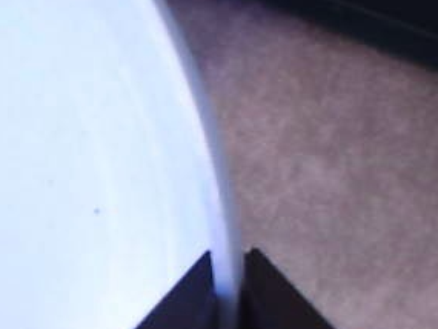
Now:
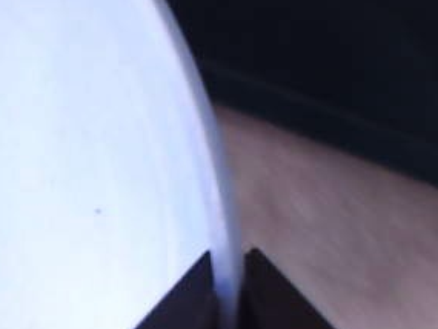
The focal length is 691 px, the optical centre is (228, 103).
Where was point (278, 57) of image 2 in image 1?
out of view
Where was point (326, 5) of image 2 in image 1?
out of view
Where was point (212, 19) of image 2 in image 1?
out of view
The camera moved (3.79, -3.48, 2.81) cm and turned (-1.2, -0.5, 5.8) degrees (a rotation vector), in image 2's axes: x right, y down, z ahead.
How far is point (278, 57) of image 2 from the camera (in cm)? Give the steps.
Same point in image 1: out of view, so can't triangulate
Depth: about 20.8 cm
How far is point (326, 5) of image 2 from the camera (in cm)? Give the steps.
Same point in image 1: out of view, so can't triangulate
Depth: about 20.1 cm
